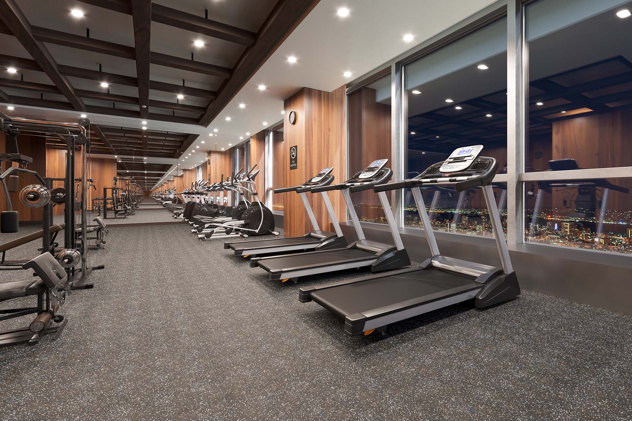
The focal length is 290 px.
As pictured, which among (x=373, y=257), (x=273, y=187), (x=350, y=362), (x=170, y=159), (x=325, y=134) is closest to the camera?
(x=350, y=362)

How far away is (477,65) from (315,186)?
2630mm

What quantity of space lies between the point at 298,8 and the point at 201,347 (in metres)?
3.61

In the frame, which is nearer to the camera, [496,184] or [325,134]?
[496,184]

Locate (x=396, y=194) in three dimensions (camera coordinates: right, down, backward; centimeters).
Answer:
(130, -26, -471)

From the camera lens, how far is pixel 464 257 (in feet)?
10.9

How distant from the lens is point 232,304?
97.2 inches

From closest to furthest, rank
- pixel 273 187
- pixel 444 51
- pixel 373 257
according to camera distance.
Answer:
pixel 373 257 < pixel 444 51 < pixel 273 187

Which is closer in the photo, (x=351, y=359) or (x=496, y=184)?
(x=351, y=359)

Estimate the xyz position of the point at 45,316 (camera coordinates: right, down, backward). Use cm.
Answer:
(-167, 66, -181)

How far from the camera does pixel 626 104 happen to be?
2613mm

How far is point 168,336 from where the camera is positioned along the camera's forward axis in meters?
1.90

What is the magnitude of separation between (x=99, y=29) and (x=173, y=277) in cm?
389

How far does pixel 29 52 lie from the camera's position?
430 centimetres

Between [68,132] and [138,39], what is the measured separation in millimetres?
2005

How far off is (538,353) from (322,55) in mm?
4338

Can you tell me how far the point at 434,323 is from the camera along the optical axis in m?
2.10

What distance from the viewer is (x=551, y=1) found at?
3082 mm

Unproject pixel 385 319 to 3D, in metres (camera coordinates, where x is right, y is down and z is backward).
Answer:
(0.44, 0.69, -1.84)

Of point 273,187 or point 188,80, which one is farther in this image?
point 273,187

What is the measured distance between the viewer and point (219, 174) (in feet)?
39.1

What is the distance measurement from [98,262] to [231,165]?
846cm

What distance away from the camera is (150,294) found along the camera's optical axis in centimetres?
270
